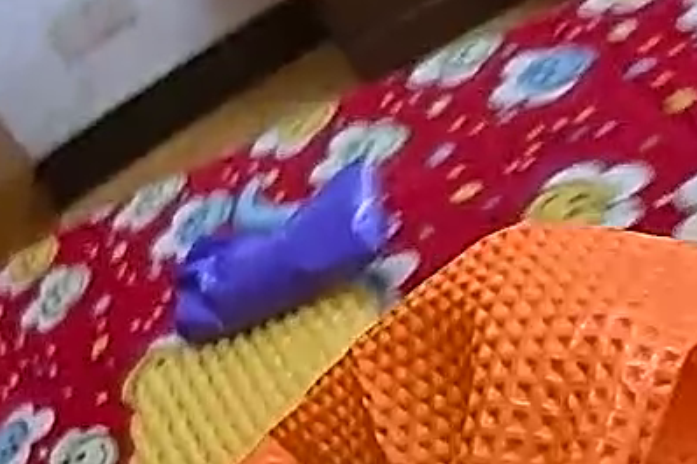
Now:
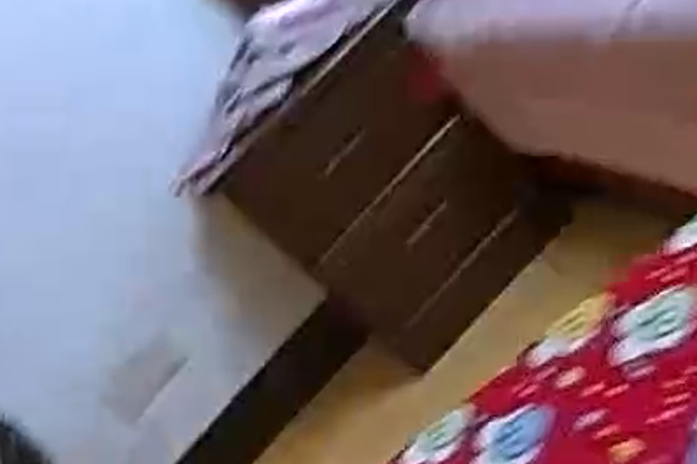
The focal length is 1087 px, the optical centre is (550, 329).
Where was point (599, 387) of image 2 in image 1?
[656, 43]
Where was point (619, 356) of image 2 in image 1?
[684, 21]
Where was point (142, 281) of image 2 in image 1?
out of view
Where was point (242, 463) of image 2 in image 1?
[166, 134]
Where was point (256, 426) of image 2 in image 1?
[190, 100]
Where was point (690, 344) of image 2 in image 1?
out of view
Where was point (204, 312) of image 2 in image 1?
out of view
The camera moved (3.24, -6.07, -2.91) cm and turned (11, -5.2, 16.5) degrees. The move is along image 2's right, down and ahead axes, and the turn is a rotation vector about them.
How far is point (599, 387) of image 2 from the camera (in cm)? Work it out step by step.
Match in image 1: (656, 43)
Lens distortion: too large to triangulate
Depth ≈ 40.3 cm
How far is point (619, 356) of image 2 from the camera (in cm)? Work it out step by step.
Match in image 1: (684, 21)
Lens distortion: too large to triangulate
Depth ≈ 40.9 cm
